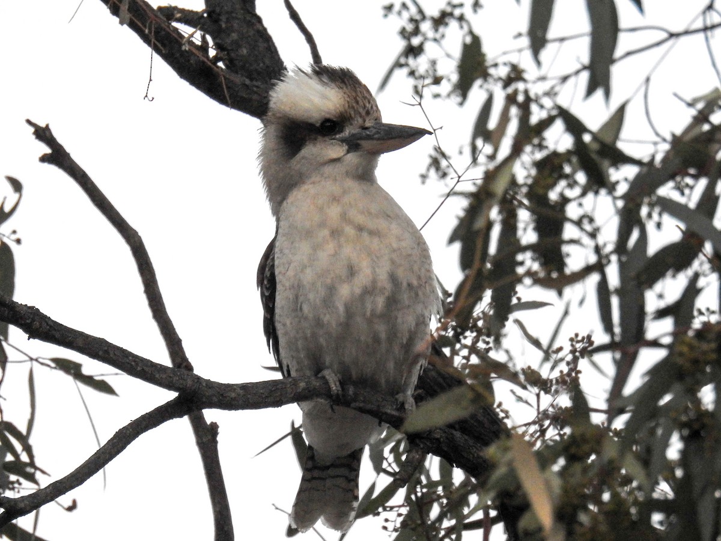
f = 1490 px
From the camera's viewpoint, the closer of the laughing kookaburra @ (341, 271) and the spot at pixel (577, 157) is the spot at pixel (577, 157).
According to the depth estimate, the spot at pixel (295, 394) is 41.3 inches from the camera.
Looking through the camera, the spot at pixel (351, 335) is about 45.4 inches away.
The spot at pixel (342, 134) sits 49.9 inches from the camera.
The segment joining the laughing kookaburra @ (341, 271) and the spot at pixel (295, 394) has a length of 5.1 inches.
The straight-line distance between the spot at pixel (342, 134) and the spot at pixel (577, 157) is 19.3 inches.
